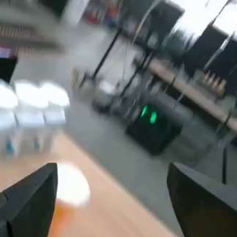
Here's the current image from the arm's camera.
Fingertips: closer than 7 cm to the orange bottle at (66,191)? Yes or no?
No
